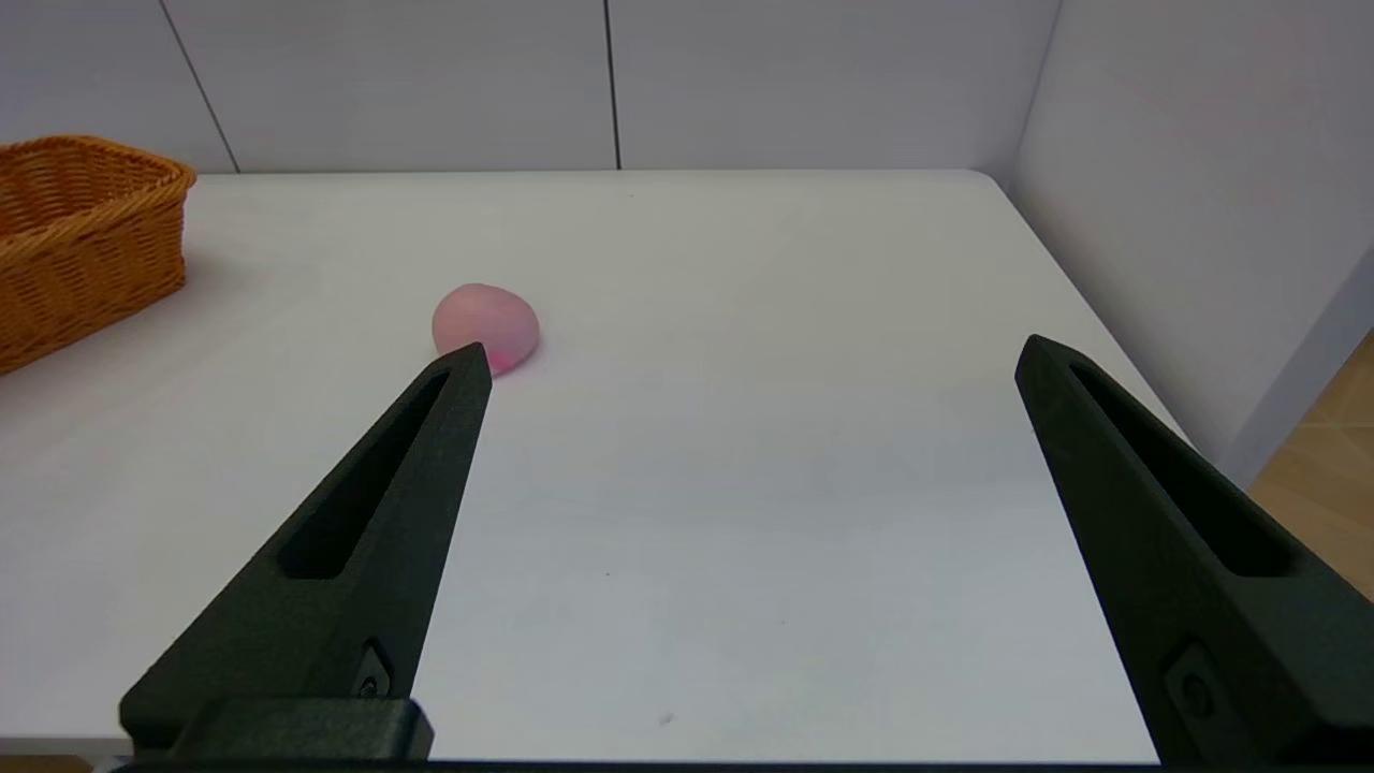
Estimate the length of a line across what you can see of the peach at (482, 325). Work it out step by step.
Real span ~ 6.2 cm
Edges: (437, 307), (537, 347)
Span in pixels = sqrt((537 - 437)**2 + (347 - 307)**2) = 108 px
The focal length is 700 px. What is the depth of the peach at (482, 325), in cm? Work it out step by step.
Depth = focal length * real span / span in pixels = 700 * 6.2 / 108 = 40.2 cm
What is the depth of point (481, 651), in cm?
29.0
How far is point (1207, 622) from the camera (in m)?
0.07
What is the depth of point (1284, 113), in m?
0.36
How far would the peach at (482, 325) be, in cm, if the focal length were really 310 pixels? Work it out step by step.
Depth = focal length * real span / span in pixels = 310 * 6.2 / 108 = 17.8 cm
